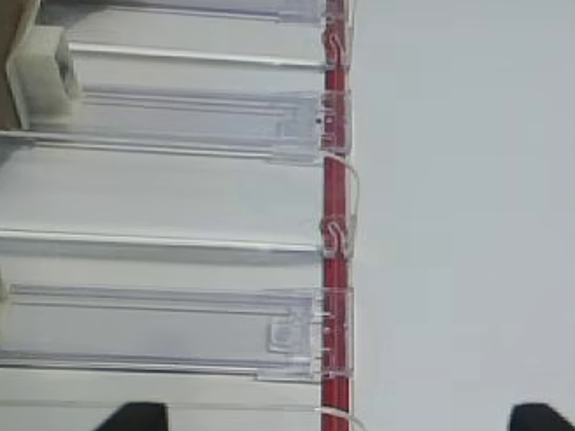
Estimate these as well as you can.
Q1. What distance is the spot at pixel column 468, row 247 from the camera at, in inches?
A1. About 14.3 inches from the camera.

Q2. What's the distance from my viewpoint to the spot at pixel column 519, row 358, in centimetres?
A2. Roughly 32.7 centimetres.

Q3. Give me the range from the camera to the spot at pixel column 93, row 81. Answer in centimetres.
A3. 42.2 centimetres or so.

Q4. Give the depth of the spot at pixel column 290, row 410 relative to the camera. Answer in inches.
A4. 12.2 inches or so.

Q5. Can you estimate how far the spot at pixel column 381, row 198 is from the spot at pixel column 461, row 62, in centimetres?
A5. I'd say 10.7 centimetres.

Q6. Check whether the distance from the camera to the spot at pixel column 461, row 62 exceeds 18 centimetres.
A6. Yes.

